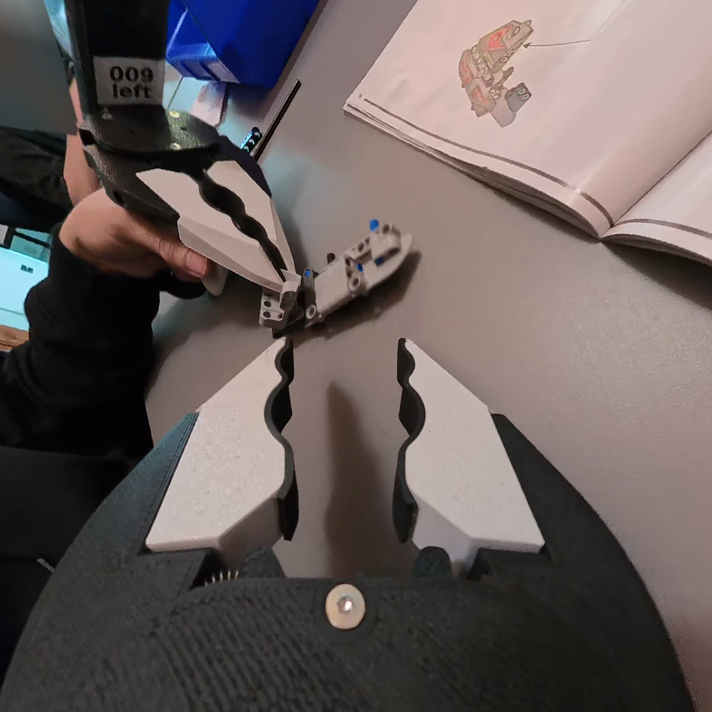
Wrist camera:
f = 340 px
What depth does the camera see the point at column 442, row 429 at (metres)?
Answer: I'd say 0.087 metres.
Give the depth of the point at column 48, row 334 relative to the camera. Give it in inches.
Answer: Roughly 10.0 inches.
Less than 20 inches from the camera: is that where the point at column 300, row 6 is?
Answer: yes
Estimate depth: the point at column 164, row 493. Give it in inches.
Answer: 2.7 inches.
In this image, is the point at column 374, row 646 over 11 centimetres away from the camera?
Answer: no
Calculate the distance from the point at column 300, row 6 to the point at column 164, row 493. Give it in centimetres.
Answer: I get 40.4 centimetres.
